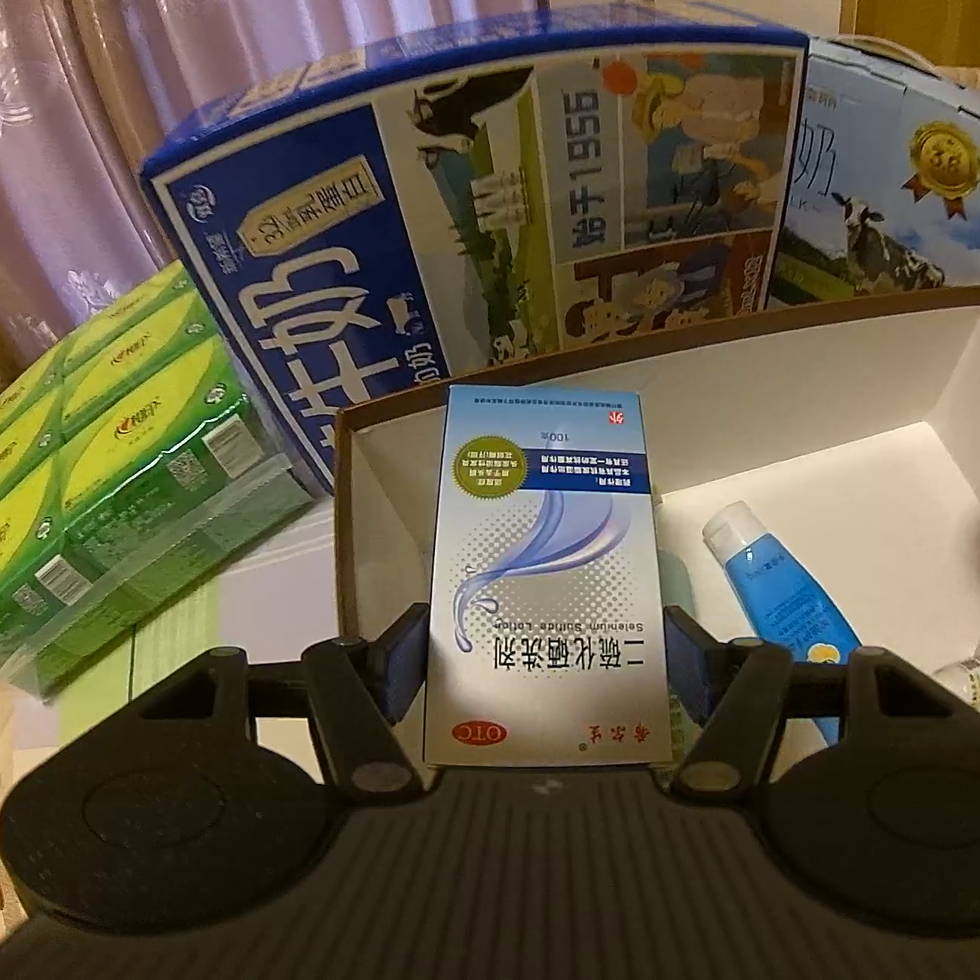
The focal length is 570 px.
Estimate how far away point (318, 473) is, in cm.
29.6
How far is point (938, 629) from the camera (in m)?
0.235
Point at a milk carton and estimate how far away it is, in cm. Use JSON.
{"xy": [486, 204], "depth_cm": 20.0}
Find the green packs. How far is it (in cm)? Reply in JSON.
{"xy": [102, 468], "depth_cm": 22.4}
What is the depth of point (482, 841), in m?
0.051
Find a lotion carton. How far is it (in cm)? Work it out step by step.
Location: (546, 574)
Endpoints: (431, 575), (658, 578)
Apparent size = sqrt((658 - 431)**2 + (578 - 575)**2) = 227 px
Real size ~ 5.3 cm
Distance from the camera = focal length * real size / apparent size = 570 * 5.3 / 227 = 13.3 cm
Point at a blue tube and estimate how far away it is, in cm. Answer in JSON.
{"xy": [780, 596], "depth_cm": 23.5}
